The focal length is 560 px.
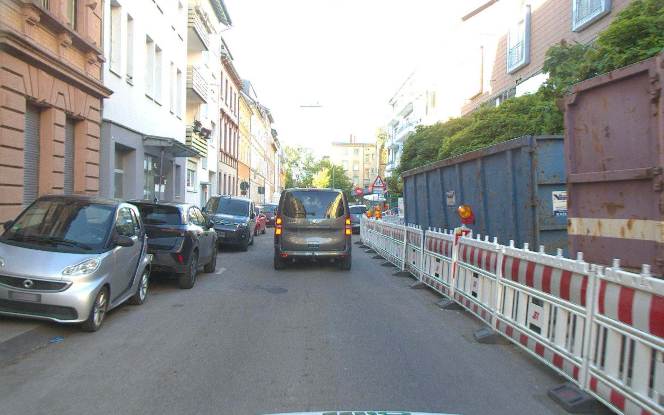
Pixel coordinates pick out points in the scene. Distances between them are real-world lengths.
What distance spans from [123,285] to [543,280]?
5446mm

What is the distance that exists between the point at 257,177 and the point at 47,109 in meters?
54.8

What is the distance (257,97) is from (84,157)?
174ft

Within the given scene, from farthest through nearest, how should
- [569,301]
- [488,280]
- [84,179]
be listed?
[84,179] > [488,280] > [569,301]

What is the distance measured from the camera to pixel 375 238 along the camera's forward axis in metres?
19.3

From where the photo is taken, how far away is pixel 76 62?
13128 millimetres

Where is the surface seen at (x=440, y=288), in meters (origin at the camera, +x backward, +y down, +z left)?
(-9.85, 1.41, -1.82)

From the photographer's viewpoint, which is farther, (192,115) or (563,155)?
(192,115)

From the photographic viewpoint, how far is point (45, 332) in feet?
21.3

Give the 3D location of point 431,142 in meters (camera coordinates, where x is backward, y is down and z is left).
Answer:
(-23.53, -2.46, -3.96)

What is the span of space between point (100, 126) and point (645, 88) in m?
13.7

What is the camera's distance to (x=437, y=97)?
4651cm

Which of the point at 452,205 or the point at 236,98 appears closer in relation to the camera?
the point at 452,205

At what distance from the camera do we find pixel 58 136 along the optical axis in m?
12.2

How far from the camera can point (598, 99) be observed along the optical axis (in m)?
4.98

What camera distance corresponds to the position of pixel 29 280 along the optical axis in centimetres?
645

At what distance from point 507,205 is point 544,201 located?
2.64ft

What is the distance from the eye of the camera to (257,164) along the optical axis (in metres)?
66.0

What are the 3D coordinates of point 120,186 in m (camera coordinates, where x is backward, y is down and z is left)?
(-17.43, -0.52, 6.78)

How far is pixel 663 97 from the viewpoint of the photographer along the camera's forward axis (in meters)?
4.17

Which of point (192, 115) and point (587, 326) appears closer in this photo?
point (587, 326)

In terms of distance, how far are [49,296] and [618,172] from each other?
6.12 m

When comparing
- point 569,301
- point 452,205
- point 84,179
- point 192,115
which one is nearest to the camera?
point 569,301
